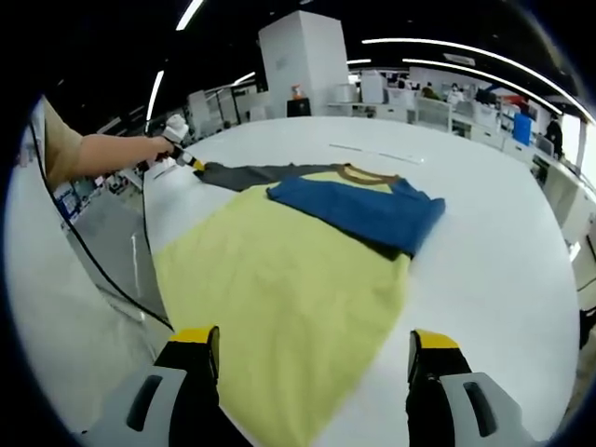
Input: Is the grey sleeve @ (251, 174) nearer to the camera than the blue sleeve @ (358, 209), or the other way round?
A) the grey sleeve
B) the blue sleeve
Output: B
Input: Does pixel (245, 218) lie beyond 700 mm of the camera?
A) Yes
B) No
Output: B
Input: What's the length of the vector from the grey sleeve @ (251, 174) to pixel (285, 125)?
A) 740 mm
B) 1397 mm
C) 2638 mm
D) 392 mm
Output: A
